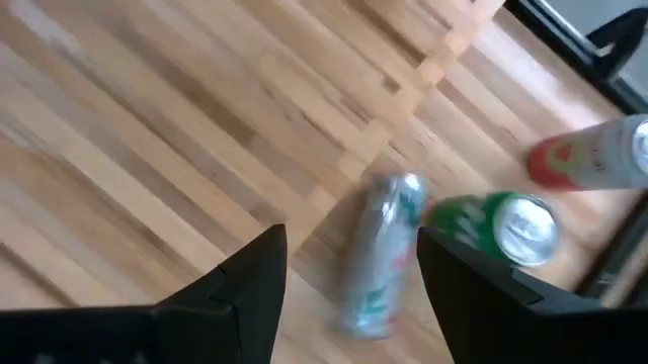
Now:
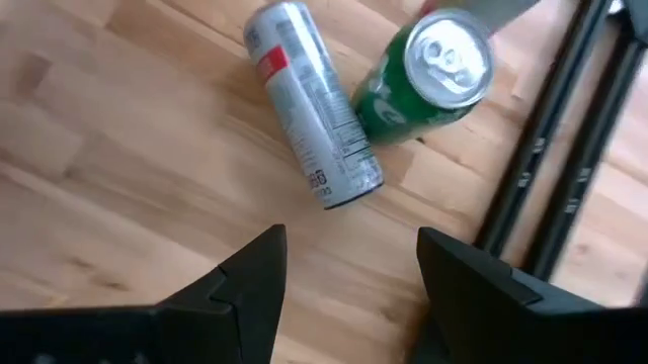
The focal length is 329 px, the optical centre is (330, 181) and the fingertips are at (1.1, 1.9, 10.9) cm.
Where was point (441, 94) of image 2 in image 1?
[516, 251]
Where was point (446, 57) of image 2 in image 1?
[523, 226]
